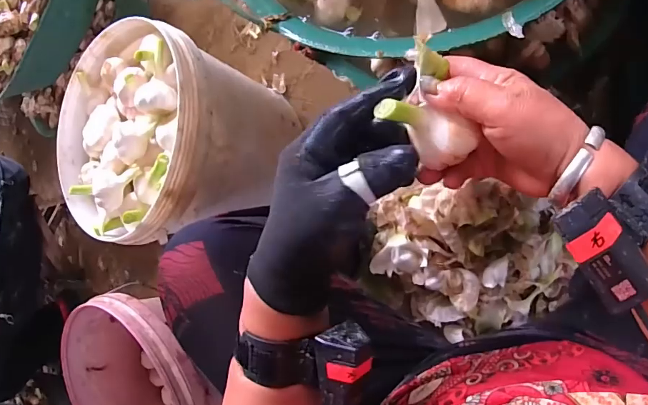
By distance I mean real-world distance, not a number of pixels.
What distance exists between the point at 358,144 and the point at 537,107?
0.12 m

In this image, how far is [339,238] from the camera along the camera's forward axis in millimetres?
262

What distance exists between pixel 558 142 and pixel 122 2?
101.5cm

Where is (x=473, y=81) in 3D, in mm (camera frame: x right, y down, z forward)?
(88, -72, 244)

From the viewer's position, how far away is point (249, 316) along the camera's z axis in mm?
290

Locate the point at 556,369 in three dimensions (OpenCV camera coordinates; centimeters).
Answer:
(15.9, 12.7, 26.9)

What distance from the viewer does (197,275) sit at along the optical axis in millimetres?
378

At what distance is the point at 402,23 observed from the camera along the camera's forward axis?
0.41 metres

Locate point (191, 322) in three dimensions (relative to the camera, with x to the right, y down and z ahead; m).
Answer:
(-0.125, 0.109, 0.382)

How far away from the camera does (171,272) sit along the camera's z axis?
385mm

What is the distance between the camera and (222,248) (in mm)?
394

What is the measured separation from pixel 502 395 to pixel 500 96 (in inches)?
7.52

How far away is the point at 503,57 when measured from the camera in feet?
1.64

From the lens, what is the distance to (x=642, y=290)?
0.18 meters

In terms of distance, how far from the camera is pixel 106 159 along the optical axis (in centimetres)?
55.5
